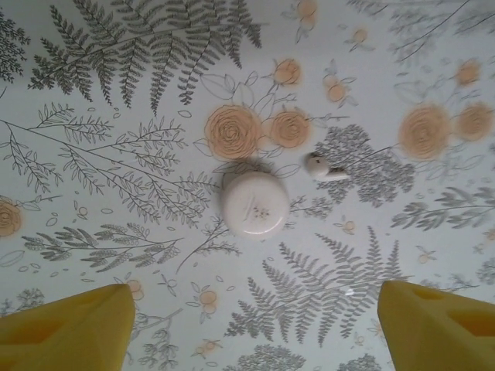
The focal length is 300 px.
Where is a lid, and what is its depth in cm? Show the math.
Location: (255, 199)
Opposite edges: (255, 171), (255, 239)
Size in pixels = 239 - 171 = 68 px
True size ~ 4.7 cm
Depth = focal length * true size / size in pixels = 300 * 4.7 / 68 = 20.7 cm
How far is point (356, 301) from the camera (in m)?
0.25
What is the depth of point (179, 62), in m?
0.20
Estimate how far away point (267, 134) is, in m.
0.22
